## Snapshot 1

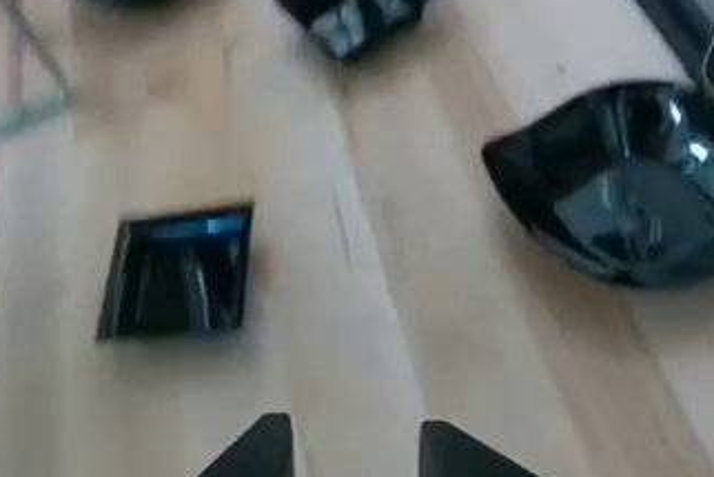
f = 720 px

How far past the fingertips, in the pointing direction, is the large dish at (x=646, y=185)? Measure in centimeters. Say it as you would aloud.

Sixteen centimetres

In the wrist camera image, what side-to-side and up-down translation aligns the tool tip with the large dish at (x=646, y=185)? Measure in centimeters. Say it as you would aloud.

Eleven centimetres right, then two centimetres up

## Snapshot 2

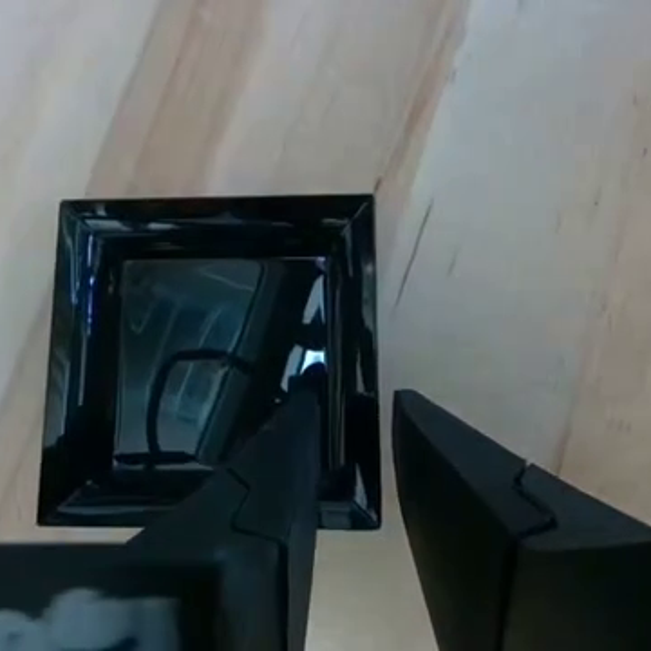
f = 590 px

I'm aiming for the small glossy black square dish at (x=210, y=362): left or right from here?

Left

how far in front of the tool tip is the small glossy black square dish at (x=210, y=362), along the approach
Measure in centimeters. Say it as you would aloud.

One centimetre

